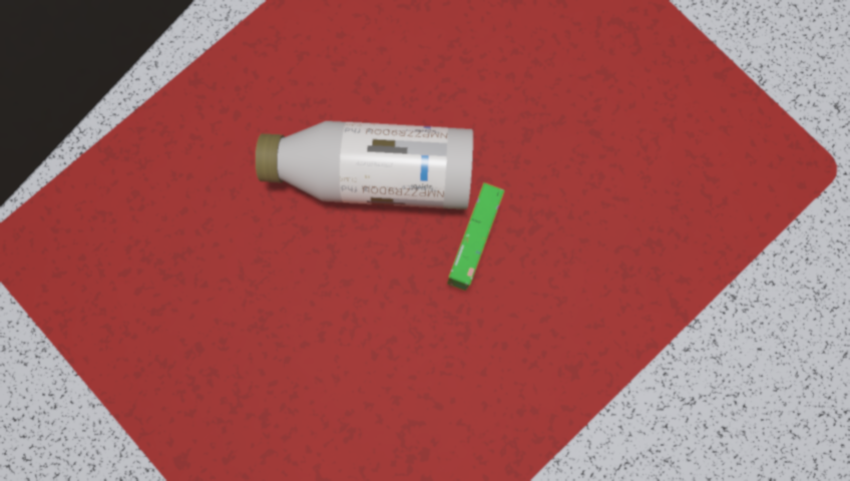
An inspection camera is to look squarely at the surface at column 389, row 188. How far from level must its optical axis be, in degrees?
40

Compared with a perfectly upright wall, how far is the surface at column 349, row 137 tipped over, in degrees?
68

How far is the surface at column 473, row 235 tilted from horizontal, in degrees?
0

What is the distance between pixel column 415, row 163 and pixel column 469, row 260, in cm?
6

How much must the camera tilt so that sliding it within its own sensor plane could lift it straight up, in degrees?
81

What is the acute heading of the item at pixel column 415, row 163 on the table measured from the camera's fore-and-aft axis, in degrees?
87

